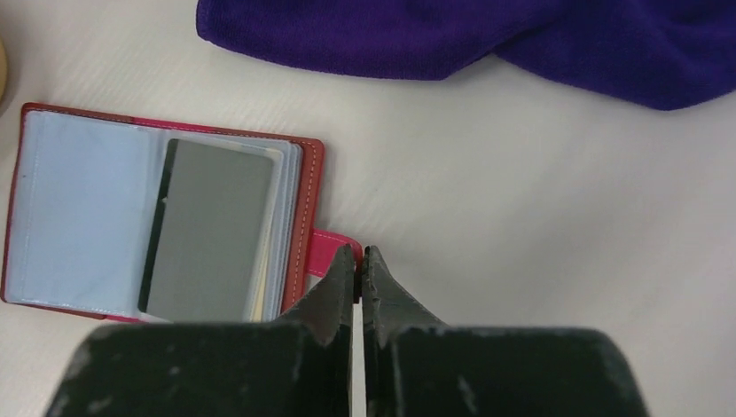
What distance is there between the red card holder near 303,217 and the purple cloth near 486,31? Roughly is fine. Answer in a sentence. A straight line from the red card holder near 303,217 to the purple cloth near 486,31 would be 4in long.
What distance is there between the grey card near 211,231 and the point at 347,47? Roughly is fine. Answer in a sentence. A straight line from the grey card near 211,231 to the point at 347,47 would be 4in long.
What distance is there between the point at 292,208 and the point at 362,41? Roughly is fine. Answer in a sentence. A straight line from the point at 292,208 to the point at 362,41 would be 3in long.
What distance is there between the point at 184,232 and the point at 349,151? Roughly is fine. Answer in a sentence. A straight line from the point at 184,232 to the point at 349,151 would be 3in long.
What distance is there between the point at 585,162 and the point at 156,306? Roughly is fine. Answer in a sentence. A straight line from the point at 585,162 to the point at 156,306 would be 9in long.
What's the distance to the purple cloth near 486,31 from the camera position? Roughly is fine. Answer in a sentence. The z-distance from the camera to the purple cloth near 486,31 is 6in.
